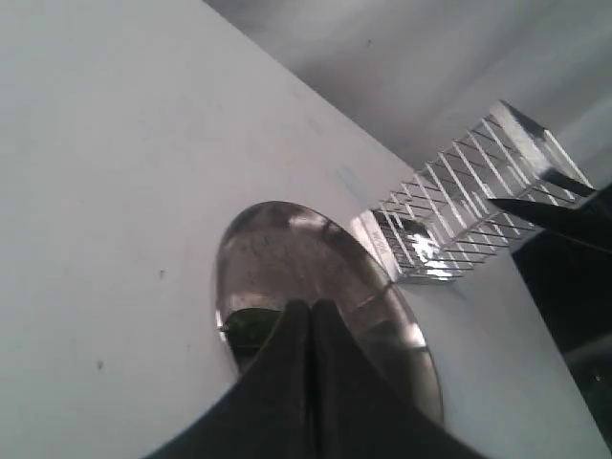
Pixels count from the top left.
Operator: Which is the more distant of the spot at [123, 399] and the spot at [336, 58]? Tell me briefly.
Robot: The spot at [336, 58] is deeper.
Operator: From this vantage point, how far off is the spot at [542, 62]? Tell me briefly.
Robot: That's 77.5 cm.
Operator: How far off is the spot at [574, 61] from whoever took this picture? Tell me briefly.
Robot: It's roughly 77.7 cm from the lens.
Operator: I want to know how far the spot at [99, 161] is from the camera. Tell me briefly.
Robot: It's about 32.7 cm away.
Operator: Check which of the spot at [253, 45] and the spot at [313, 320] is farther from the camera. Tell me briefly.
Robot: The spot at [253, 45] sits farther back.
